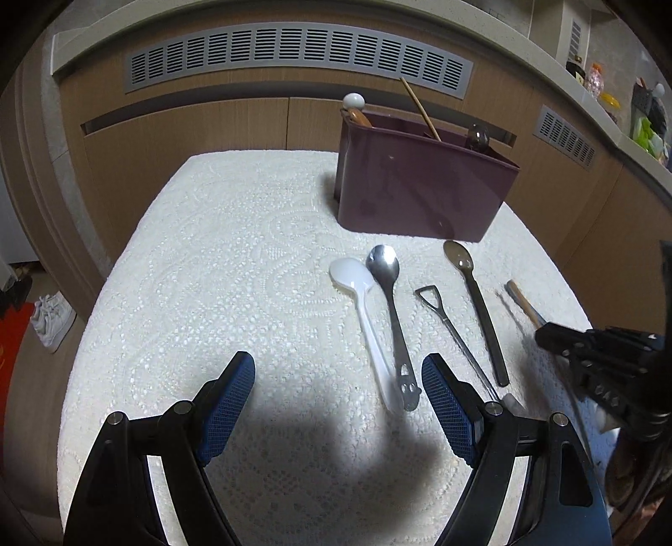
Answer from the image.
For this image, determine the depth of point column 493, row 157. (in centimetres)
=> Point column 493, row 157 sits about 23.4 centimetres away.
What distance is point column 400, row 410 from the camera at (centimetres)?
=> It's 14.0 centimetres away.
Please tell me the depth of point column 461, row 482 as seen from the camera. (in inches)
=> It's about 4.3 inches away.
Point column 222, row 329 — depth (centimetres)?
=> I'd estimate 16.1 centimetres.
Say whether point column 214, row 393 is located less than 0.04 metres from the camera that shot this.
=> No
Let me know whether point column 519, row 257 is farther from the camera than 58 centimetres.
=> No
